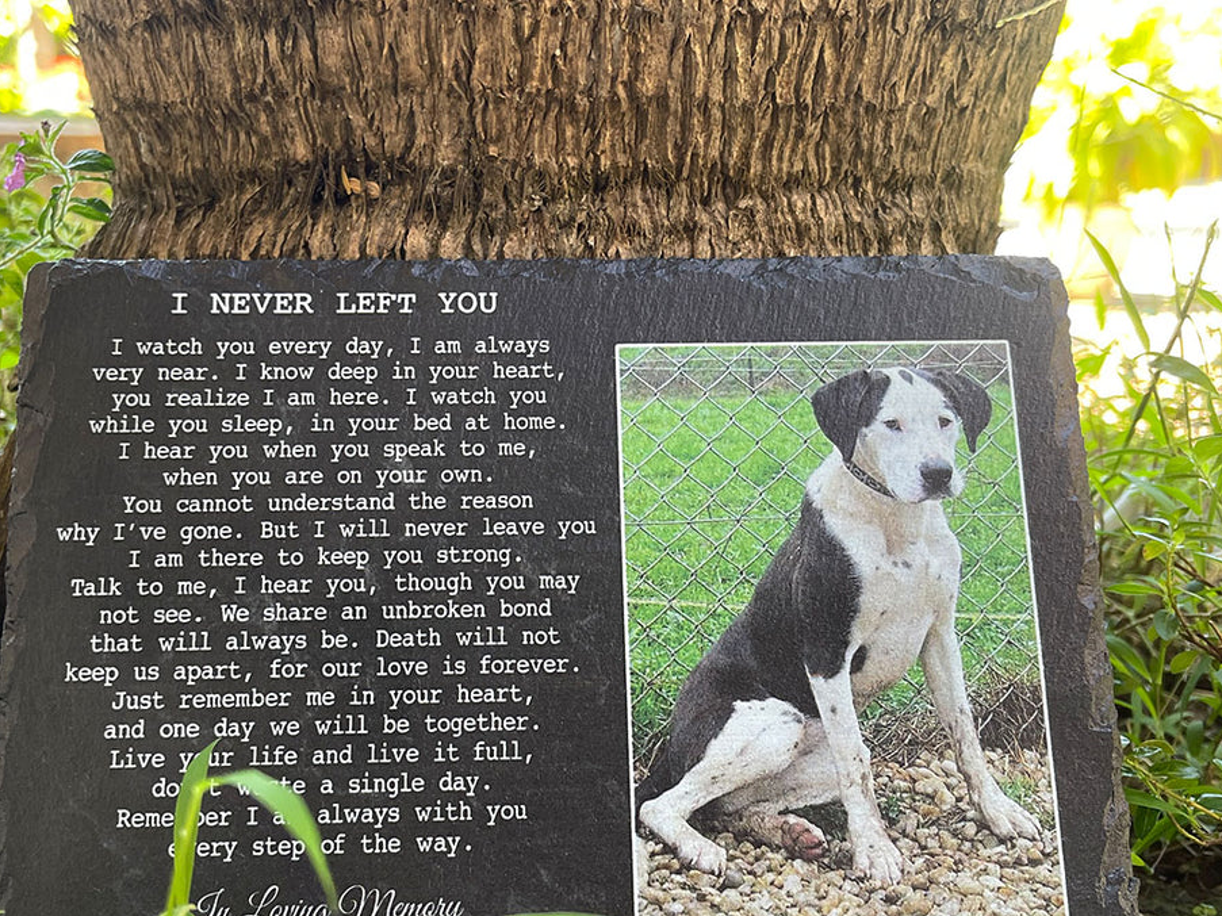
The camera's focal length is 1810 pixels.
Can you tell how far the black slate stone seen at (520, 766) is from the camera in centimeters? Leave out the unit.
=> 47.1
